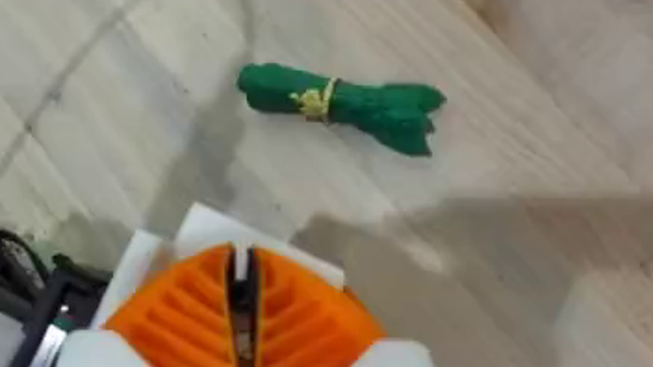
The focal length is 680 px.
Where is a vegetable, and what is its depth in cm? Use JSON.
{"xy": [345, 101], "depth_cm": 33.7}
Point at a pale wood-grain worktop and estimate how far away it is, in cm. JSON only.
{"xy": [559, 341], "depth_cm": 33.1}
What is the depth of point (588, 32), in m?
0.32
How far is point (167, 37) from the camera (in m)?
0.39
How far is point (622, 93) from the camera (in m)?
0.32
